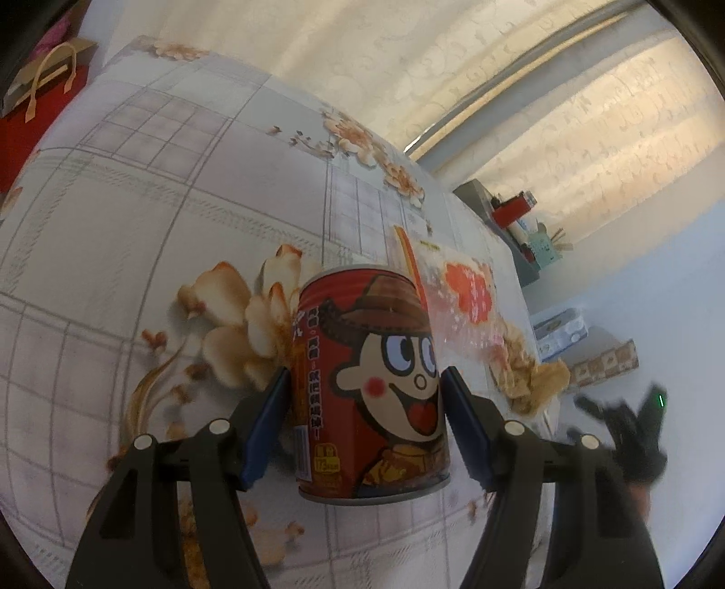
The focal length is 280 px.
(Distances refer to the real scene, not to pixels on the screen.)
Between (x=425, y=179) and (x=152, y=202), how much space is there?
0.358 metres

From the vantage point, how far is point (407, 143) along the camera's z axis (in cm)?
88.0

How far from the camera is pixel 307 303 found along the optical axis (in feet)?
0.370

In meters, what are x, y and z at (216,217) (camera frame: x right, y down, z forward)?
(-0.088, -0.053, 0.147)

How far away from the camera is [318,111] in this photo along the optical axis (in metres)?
0.282

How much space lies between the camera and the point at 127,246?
103mm

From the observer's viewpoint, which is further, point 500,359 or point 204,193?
point 500,359

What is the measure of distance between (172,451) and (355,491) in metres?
0.058

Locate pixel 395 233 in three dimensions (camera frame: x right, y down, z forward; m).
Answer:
(0.033, -0.070, 0.265)

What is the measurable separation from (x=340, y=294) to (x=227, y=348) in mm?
64

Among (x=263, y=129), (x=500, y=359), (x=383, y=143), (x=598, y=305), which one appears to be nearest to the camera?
(x=263, y=129)

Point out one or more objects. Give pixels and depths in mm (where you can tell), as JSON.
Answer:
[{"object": "red paper bag", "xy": [41, 91]}, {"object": "floral tablecloth", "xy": [136, 204], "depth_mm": 112}, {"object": "crumpled beige paper", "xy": [526, 376], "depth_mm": 268}, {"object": "red drink can", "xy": [369, 385], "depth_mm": 88}]

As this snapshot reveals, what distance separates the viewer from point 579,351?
1.338 meters

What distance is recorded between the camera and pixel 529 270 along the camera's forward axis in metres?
1.092

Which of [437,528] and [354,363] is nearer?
[354,363]

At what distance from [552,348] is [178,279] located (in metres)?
1.610

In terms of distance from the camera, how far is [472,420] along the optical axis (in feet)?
0.256

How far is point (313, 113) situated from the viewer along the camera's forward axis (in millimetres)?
273
